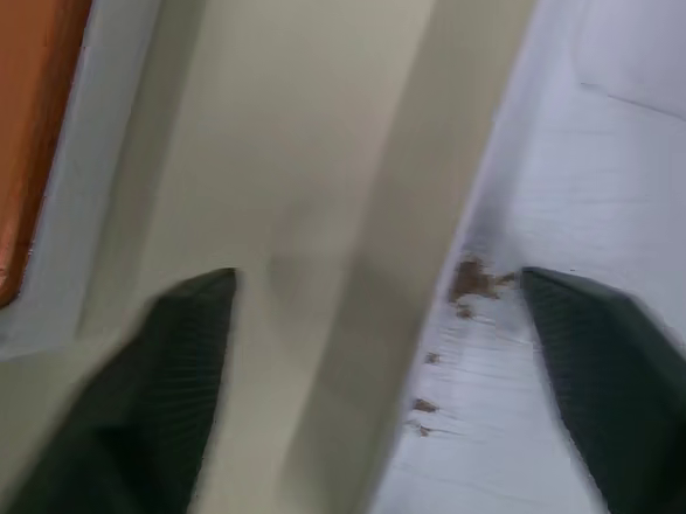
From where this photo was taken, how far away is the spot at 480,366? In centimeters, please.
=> 10.8 centimeters
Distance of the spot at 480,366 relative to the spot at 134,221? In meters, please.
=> 0.092 meters
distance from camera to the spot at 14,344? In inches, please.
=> 3.5 inches
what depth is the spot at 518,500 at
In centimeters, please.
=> 10.7 centimeters
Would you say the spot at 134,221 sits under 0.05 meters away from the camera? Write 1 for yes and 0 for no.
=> 0
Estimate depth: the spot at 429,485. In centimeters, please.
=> 11.1 centimeters
